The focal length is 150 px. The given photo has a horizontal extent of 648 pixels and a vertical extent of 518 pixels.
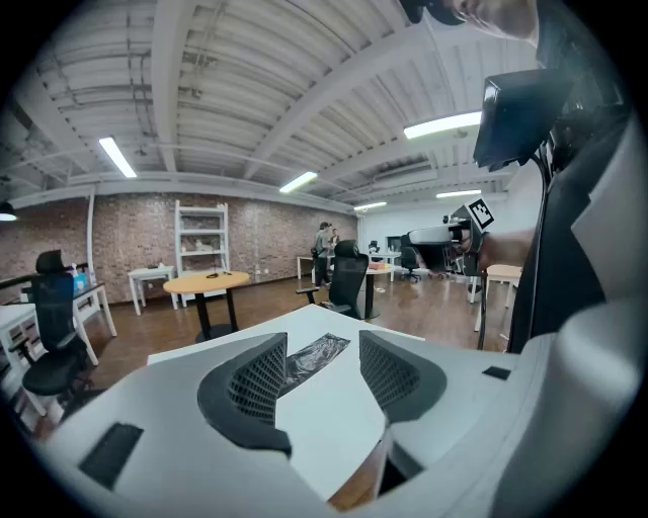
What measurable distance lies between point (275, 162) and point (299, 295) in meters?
3.053

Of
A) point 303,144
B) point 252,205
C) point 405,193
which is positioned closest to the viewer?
point 303,144

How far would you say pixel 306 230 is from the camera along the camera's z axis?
5.152 meters

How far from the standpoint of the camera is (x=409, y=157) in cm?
288.4

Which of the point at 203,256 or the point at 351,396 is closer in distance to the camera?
the point at 351,396

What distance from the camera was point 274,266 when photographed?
4330mm

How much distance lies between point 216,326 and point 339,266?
6.153 feet

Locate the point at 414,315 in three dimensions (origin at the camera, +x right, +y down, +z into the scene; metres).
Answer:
(1.516, 0.956, 2.163)

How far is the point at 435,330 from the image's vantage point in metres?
1.657

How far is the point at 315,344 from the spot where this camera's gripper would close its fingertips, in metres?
0.484

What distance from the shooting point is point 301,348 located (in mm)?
489

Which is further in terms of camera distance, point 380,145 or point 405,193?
point 405,193

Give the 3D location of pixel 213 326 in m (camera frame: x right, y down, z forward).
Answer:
(-1.498, 0.979, 1.767)

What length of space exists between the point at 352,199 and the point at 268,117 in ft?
15.205

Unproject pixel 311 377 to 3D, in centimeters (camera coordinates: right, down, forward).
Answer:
(-2.6, 33.8, 35.8)

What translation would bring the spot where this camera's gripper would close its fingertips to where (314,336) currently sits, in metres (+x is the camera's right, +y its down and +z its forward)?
(-0.033, 0.263, 0.452)

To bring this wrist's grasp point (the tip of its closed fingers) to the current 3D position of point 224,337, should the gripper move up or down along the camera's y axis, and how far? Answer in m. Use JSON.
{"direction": "down", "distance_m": 0.280}

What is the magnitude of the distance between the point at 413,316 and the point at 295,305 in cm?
205.8

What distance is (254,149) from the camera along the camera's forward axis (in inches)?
99.74

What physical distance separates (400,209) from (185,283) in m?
6.431

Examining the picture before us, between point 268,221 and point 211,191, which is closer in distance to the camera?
point 211,191

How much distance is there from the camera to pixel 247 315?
2.275 m

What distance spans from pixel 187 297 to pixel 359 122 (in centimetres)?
441.0

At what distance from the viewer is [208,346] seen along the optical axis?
449mm

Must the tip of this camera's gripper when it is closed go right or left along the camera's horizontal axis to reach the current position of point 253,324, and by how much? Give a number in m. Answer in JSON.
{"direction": "left", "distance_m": 0.979}

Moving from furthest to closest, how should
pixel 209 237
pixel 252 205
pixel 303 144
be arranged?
pixel 252 205 → pixel 209 237 → pixel 303 144

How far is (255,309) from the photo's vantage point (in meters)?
2.523
